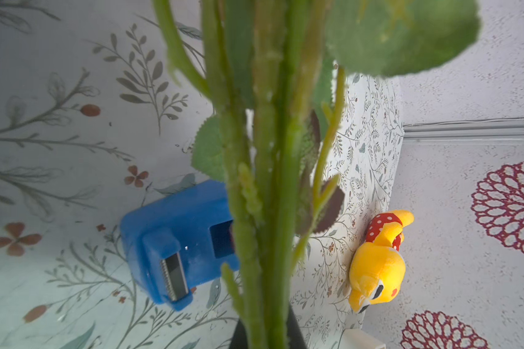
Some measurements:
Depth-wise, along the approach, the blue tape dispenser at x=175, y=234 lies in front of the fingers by 3 cm.
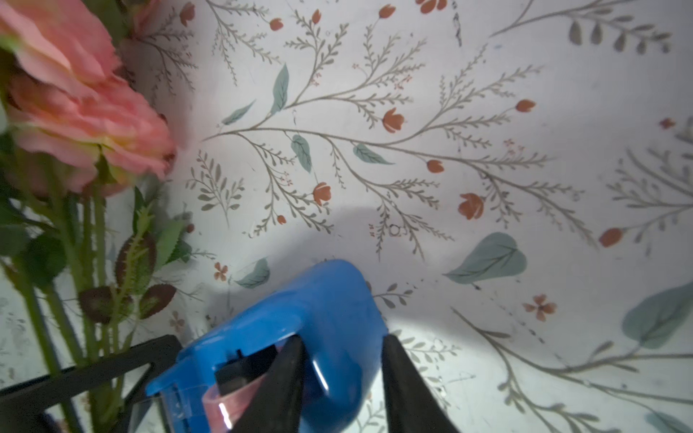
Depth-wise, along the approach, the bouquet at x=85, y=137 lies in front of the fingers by 6 cm.
